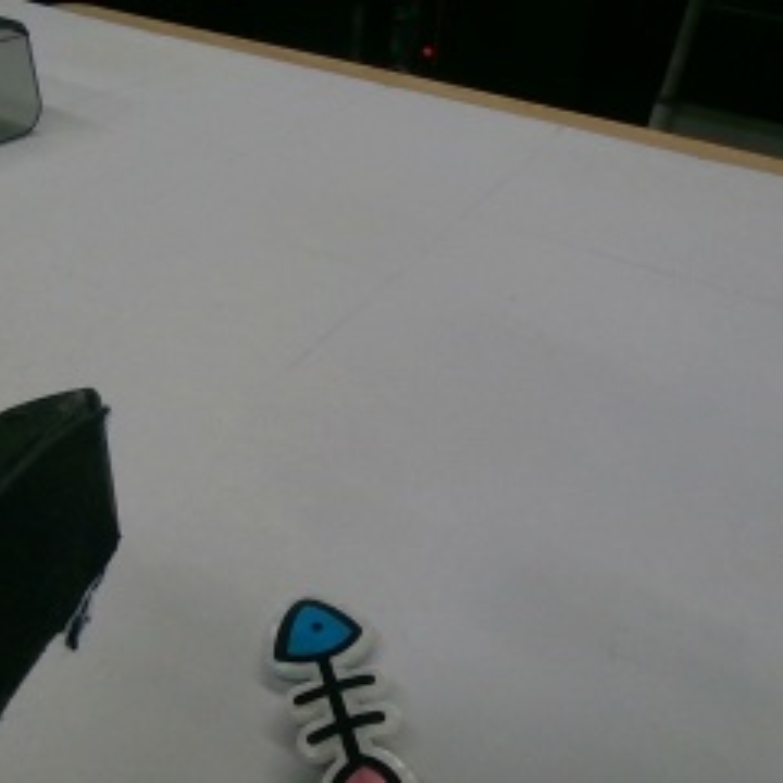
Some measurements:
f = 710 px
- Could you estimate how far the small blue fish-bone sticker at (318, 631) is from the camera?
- ~143 mm.
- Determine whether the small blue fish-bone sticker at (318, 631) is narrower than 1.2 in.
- Yes.
